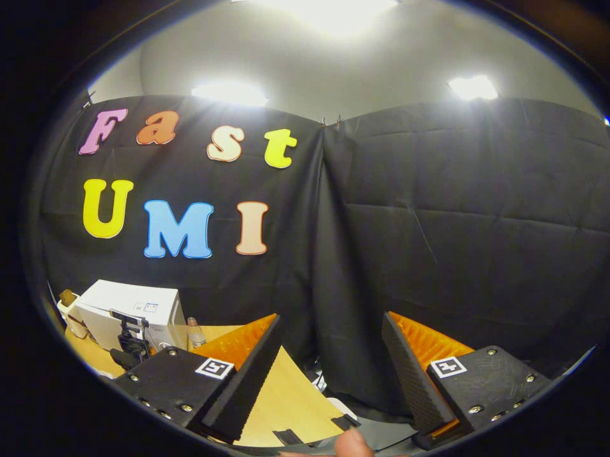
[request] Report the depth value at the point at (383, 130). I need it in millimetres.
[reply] The point at (383, 130) sits about 826 millimetres away.
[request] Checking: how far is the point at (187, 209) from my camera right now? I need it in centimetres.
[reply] That's 85.3 centimetres.
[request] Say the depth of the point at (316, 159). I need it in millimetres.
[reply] I'd estimate 1191 millimetres.
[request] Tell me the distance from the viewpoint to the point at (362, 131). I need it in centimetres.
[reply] The camera is 94.2 centimetres from the point at (362, 131).
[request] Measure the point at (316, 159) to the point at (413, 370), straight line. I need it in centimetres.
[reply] Approximately 126.0 centimetres.
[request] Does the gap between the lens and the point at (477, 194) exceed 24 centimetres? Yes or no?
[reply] yes
